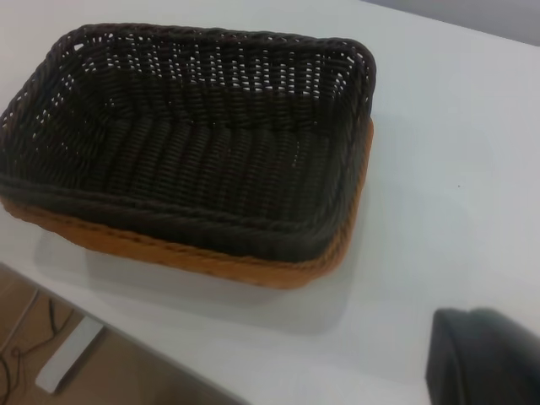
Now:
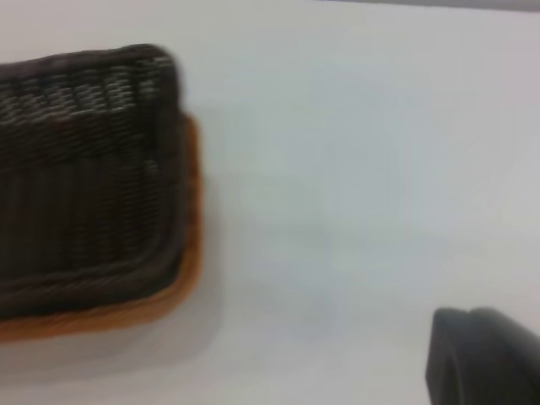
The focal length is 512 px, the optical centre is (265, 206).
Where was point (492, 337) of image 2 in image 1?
on the gripper
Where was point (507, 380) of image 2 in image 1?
on the gripper
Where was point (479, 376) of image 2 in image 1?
on the gripper
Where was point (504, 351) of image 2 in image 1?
on the gripper
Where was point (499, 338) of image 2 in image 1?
on the gripper
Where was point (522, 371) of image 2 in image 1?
on the gripper
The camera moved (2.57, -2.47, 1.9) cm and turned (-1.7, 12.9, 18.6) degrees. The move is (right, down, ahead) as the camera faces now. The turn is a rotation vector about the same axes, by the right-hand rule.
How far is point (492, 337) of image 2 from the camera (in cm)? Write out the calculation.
Same point in image 1: it moves with the camera, so can't triangulate
Estimated depth ≈ 11.2 cm
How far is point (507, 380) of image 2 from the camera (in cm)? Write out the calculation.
Same point in image 1: it moves with the camera, so can't triangulate
Estimated depth ≈ 9.3 cm
